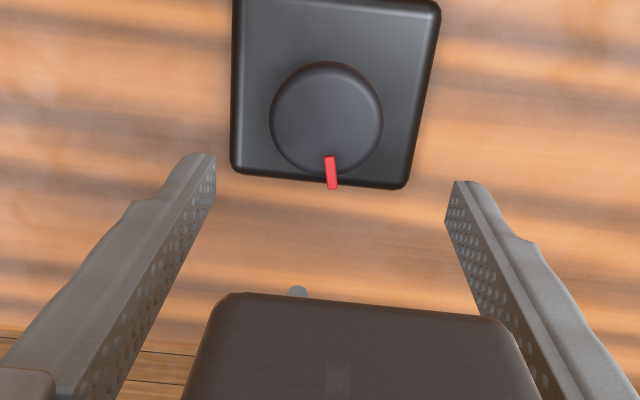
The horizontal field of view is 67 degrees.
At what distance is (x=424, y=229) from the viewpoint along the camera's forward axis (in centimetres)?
25.6

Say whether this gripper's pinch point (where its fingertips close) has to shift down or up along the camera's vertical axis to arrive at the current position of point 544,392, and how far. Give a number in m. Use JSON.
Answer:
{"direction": "down", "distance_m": 0.040}

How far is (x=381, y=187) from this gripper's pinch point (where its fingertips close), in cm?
7.4

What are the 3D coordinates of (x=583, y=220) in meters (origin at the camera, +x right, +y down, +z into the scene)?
(0.136, 0.011, 0.251)

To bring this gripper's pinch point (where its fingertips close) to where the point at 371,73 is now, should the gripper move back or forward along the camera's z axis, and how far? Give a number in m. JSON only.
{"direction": "forward", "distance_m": 0.042}

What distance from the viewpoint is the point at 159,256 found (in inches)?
4.42

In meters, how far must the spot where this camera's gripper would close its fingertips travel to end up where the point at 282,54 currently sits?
0.074

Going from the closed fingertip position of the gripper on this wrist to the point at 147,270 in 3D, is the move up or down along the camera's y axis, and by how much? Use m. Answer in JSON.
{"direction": "down", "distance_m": 0.019}

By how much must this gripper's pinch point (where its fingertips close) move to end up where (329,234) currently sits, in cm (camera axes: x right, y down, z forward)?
(0.1, 2.2, 9.1)

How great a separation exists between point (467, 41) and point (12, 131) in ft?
0.722

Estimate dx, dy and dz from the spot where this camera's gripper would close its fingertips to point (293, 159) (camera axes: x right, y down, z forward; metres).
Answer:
(-0.015, -0.012, 0.020)

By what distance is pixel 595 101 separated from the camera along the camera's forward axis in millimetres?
222

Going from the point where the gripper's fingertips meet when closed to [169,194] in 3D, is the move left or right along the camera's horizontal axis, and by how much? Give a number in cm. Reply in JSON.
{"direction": "left", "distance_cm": 4.6}

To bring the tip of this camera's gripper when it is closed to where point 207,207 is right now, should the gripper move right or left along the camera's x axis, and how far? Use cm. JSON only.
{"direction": "left", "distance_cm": 4.1}

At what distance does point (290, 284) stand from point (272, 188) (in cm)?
6.1

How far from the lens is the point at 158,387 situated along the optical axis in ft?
5.122

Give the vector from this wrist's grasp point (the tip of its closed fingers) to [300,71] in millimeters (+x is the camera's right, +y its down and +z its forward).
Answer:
(-12, -43, 7)

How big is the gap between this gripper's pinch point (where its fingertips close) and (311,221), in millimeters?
89

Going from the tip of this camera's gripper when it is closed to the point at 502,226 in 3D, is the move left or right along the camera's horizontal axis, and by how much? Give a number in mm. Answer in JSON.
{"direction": "right", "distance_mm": 47}

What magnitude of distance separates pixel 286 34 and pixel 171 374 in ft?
5.038
